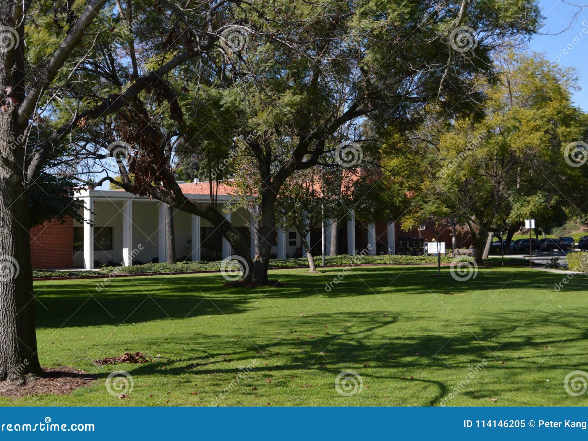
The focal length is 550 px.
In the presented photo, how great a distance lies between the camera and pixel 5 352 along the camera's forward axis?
22.7 ft

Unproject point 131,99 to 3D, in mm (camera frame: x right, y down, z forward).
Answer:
(-2375, -1764, 8077)

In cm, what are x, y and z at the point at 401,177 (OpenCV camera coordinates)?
(643, -257, 3321)

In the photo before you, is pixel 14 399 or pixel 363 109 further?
pixel 363 109

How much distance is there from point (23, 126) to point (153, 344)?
442cm

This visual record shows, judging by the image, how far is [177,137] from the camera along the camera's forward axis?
19328 millimetres

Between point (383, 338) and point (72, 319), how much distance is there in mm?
7475

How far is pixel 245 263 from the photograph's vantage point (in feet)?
70.6

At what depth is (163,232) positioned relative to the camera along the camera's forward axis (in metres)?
36.9

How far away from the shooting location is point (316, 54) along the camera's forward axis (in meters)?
11.8

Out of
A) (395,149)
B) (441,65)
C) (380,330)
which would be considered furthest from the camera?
(395,149)

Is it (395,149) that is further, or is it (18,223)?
(395,149)

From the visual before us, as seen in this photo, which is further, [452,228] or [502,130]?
[452,228]

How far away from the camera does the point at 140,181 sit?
8.42m

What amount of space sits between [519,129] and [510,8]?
17518mm

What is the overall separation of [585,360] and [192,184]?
1471 inches

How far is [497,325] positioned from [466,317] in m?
1.18

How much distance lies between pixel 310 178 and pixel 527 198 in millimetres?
13635

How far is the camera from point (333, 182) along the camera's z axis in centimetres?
2593

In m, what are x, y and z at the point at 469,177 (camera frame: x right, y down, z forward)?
(10.32, -2.53, 32.66)

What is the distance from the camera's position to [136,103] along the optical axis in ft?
28.1

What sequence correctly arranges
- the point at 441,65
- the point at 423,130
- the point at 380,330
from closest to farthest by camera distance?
the point at 380,330 → the point at 441,65 → the point at 423,130

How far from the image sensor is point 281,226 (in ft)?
96.5
